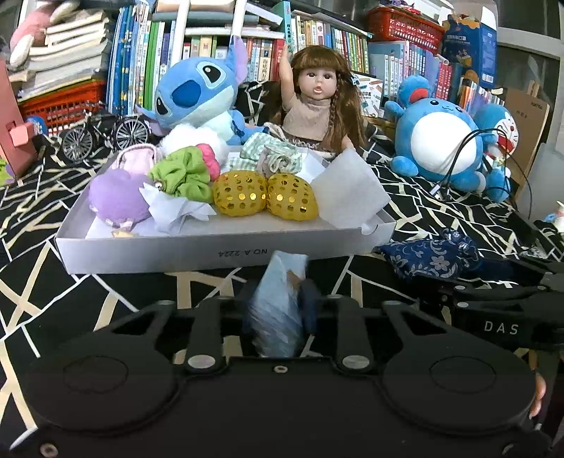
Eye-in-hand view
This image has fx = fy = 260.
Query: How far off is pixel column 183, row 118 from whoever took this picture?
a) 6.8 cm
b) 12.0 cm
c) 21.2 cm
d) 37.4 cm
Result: d
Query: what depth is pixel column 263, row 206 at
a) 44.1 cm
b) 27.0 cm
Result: b
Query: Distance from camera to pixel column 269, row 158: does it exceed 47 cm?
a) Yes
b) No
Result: b
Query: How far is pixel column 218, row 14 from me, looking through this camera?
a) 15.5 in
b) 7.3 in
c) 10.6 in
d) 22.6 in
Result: a
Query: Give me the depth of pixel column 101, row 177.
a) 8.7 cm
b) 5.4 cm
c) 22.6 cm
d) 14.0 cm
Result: c
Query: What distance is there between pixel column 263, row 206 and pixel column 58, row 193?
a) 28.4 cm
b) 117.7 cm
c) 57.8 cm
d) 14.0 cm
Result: a
